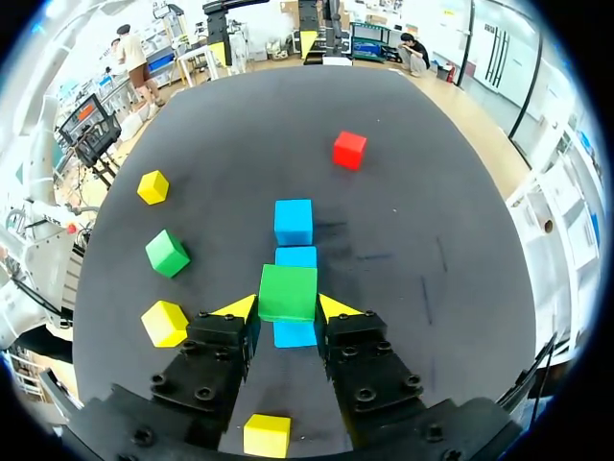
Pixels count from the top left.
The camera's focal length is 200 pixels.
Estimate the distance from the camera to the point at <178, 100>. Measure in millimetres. ~407 millimetres
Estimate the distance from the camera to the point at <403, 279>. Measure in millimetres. ~157 millimetres
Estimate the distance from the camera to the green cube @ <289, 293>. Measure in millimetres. ~99 millimetres
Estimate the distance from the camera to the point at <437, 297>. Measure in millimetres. ~143 millimetres
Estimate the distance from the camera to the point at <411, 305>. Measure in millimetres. ~144 millimetres
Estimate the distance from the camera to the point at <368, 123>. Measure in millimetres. ~270 millimetres
